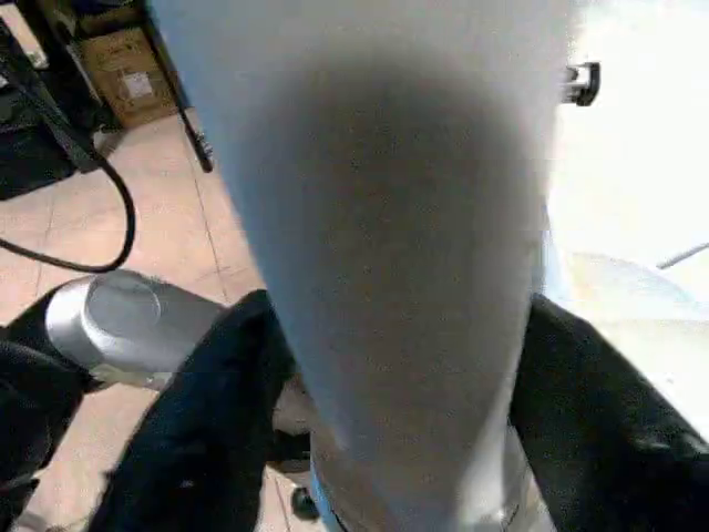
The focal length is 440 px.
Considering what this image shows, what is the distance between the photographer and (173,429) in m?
0.061

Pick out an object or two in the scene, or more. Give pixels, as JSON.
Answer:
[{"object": "leg", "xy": [399, 278]}]

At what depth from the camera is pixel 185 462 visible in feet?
0.192

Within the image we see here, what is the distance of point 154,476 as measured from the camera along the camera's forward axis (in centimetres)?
5.6
